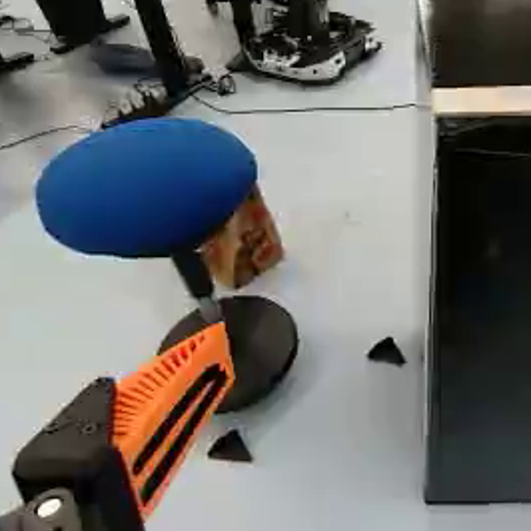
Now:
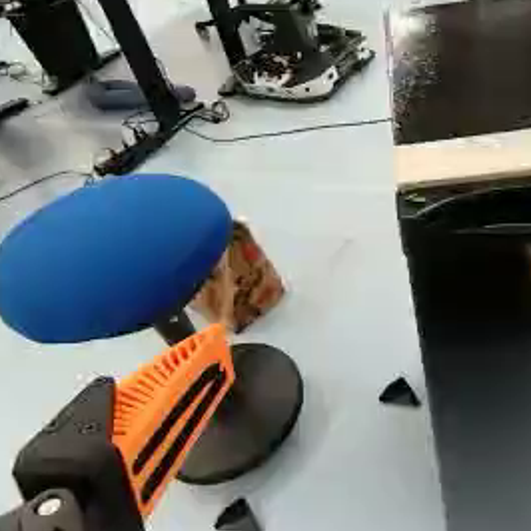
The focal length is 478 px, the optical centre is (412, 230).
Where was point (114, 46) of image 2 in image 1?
[126, 12]
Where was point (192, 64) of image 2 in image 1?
[201, 38]
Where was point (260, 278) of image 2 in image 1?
[263, 238]
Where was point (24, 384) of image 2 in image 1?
[25, 319]
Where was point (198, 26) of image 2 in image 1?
[209, 2]
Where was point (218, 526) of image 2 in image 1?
[211, 453]
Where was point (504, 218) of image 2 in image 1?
[518, 145]
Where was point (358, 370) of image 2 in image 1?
[348, 329]
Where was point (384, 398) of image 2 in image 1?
[372, 355]
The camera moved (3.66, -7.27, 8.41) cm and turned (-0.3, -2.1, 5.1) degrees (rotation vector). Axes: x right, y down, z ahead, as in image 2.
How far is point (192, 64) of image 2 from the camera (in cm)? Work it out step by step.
In image 1: (201, 38)
Lens distortion: small
Corrected for the turn = (201, 38) rotated by (0.3, 2.1, -5.1) degrees = (205, 57)
Shift in x = 205 - 192 = 13 px
Pixels from centre = 205 - 412 = -207 px
Depth = (focal length × move right - pixels from centre × move ahead) / shift = (478 × 3.66 - (-207) × 8.41) / 13 = (1749.48 - (-1740.87)) / 13 = 3490.35 / 13 = 268.5 cm
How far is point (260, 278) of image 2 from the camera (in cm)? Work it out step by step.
In image 1: (263, 238)
Lens distortion: small
Corrected for the turn = (263, 238) rotated by (0.3, 2.1, -5.1) degrees = (283, 248)
Shift in y = 248 - 278 = -30 px
Pixels from centre = 248 - 230 = 18 px
Depth = (focal length × move down - pixels from centre × move ahead) / shift = (478 × (-7.27) - 18 × 8.41) / (-30) = (-3475.06 - 151.38) / (-30) = -3626.44 / (-30) = 120.9 cm
